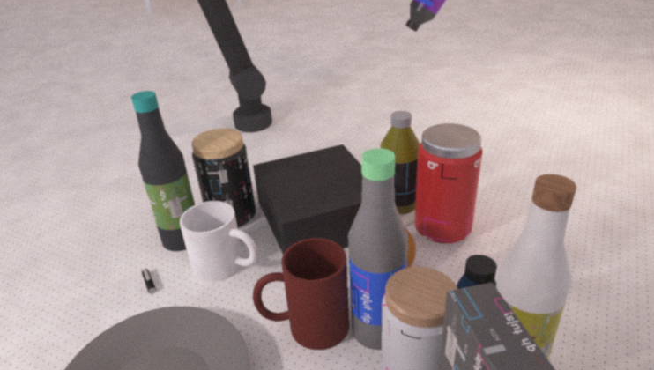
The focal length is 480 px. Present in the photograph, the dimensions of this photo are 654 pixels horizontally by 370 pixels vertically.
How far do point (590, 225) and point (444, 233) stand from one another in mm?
219

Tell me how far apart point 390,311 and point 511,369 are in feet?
0.480

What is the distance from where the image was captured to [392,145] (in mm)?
695

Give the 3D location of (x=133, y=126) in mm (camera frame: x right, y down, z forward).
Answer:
(-434, -132, 1079)

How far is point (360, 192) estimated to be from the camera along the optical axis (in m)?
0.678

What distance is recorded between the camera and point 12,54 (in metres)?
1.629

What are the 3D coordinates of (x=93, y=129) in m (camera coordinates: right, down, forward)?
(-0.522, -0.123, 1.075)

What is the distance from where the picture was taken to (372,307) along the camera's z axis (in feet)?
1.664

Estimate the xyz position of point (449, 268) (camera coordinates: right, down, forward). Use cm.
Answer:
(16.3, 11.0, 64.6)

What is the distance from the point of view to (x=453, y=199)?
0.639 m

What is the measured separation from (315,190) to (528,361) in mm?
418

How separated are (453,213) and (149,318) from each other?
40.6 cm

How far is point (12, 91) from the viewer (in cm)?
131.8

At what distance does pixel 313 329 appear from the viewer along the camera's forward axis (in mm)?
528

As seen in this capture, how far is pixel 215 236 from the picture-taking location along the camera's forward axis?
23.96 inches

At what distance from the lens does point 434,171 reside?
62.5cm
